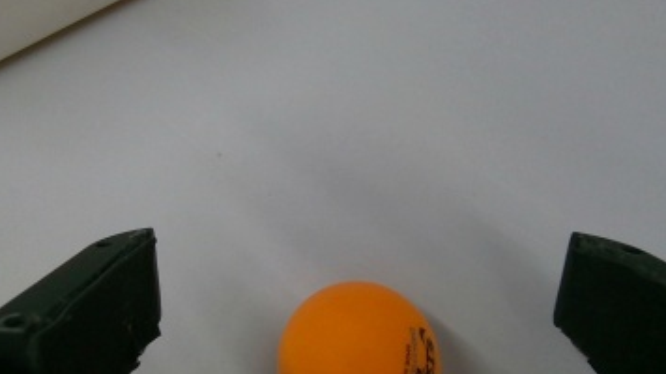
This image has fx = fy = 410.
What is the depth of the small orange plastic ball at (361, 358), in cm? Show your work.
Physical span ≈ 3.7 cm
Opposite edges: (279, 358), (438, 358)
Span in pixels = 438 − 279 = 159 px
Distance from the camera = focal length × physical span ÷ span in pixels = 410 × 3.7 ÷ 159 = 9.5 cm
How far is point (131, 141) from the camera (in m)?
0.177
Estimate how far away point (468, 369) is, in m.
0.119
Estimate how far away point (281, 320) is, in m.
0.130
